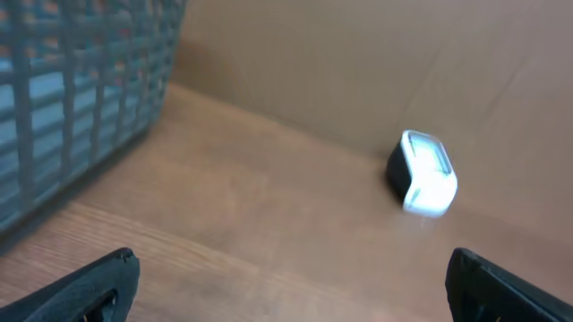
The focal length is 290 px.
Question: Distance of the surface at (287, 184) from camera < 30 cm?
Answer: Nope.

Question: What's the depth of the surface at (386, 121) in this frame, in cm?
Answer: 60.2 cm.

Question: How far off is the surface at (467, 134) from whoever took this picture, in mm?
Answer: 588 mm.

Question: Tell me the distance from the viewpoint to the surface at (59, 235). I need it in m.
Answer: 0.255 m.

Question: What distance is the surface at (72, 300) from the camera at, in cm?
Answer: 6.7 cm.

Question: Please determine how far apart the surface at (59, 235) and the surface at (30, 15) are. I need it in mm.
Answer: 186 mm.

